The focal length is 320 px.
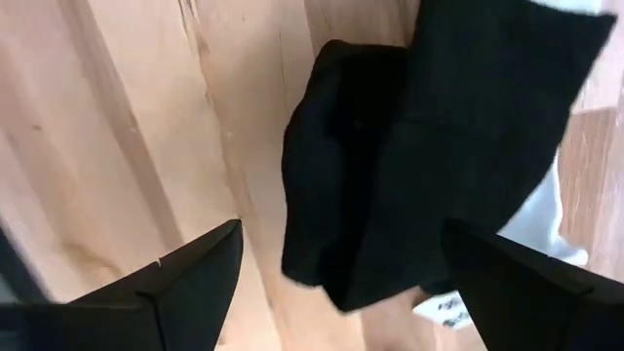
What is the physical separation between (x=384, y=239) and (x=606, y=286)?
8.3 cm

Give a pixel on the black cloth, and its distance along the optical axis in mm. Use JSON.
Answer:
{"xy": [428, 146], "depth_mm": 131}

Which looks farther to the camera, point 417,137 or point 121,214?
point 121,214

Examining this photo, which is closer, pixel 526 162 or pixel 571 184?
pixel 526 162

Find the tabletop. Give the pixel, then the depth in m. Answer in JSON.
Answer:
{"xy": [116, 127], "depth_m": 0.159}

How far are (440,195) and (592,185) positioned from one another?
97mm

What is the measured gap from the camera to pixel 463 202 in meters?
0.139

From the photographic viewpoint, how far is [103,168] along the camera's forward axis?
167 mm

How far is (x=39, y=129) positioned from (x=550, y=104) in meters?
0.240

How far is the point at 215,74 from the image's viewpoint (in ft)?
0.486

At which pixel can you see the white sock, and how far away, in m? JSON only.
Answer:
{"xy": [546, 219], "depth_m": 0.157}

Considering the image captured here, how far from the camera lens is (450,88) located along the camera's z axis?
0.407 feet

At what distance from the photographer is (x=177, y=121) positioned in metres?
0.157

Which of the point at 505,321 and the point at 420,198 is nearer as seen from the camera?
the point at 505,321

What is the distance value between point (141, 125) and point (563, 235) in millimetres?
236

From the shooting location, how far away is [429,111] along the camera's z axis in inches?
4.95

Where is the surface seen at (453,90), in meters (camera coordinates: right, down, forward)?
(0.054, -0.034, 0.124)

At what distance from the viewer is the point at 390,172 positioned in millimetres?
132

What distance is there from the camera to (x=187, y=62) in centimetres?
14.7

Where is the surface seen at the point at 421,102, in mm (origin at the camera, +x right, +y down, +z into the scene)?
(41, -29, 125)
